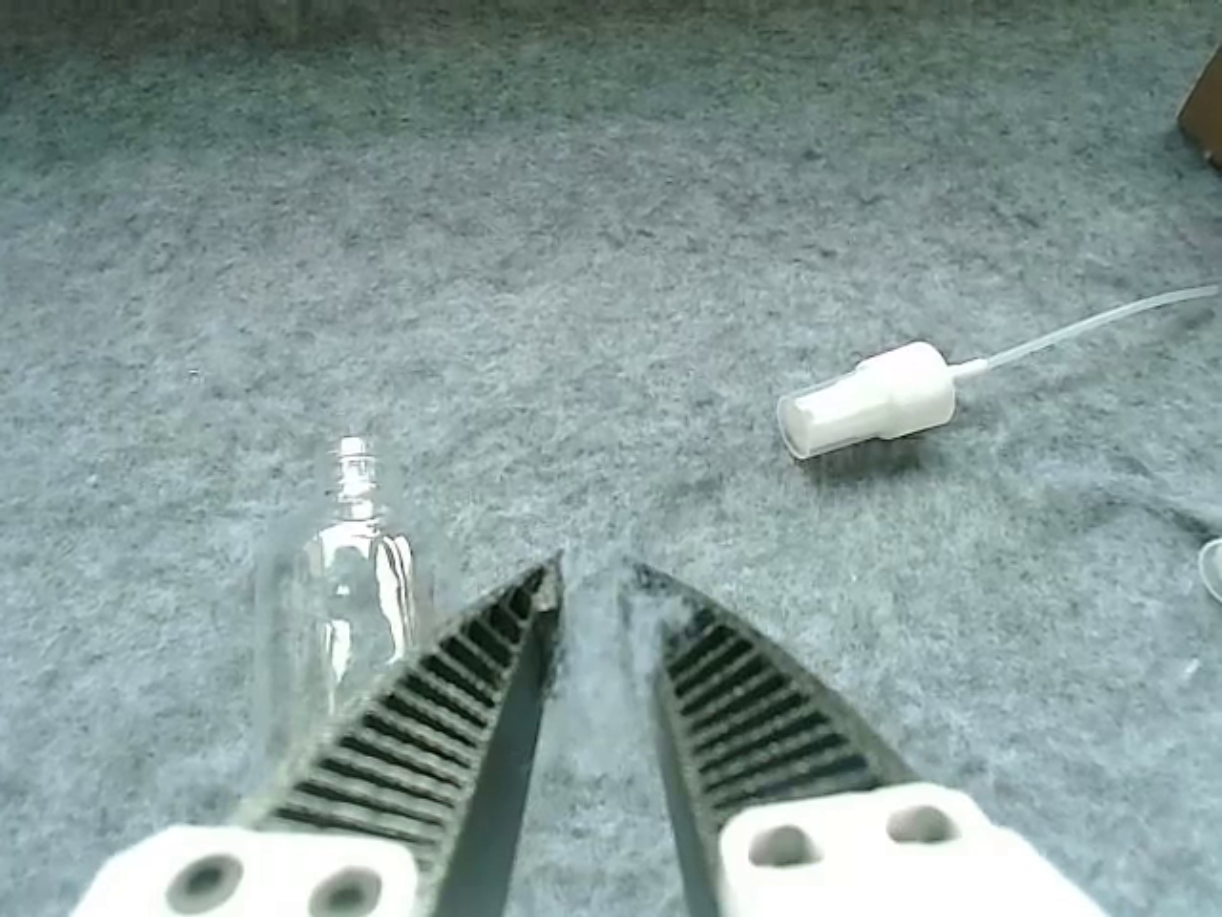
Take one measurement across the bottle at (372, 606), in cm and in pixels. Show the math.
Actual span ≈ 4.2 cm
Endpoints: (256, 605), (435, 608)
Span in the image = sqrt((435 - 256)^2 + (608 - 605)^2) = 179 px
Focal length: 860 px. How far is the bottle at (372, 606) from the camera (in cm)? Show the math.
Depth = focal length * actual span / span in the image = 860 * 4.2 / 179 = 20.2 cm
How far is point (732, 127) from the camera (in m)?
0.306
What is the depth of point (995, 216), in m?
0.285
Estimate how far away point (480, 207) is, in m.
0.279
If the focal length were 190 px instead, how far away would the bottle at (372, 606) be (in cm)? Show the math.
Depth = focal length * actual span / span in the image = 190 * 4.2 / 179 = 4.5 cm
